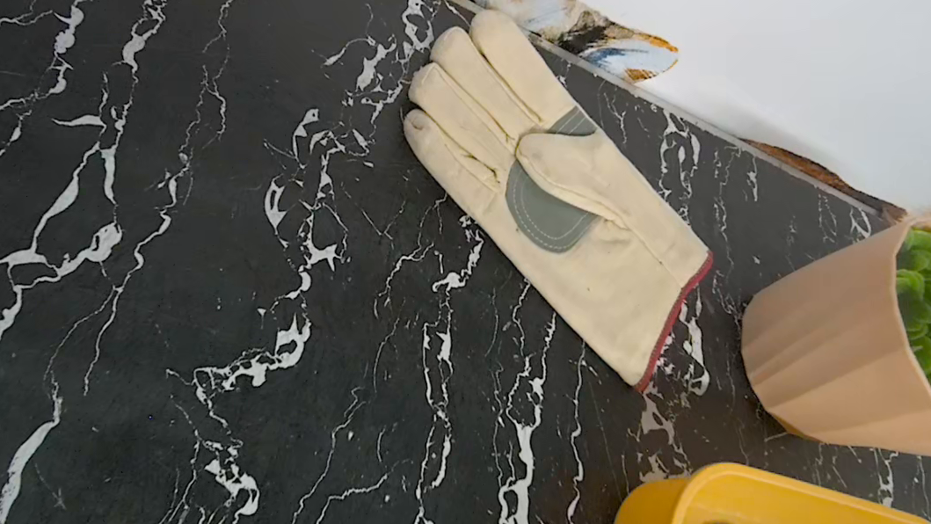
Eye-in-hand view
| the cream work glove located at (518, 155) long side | 0.244 m |
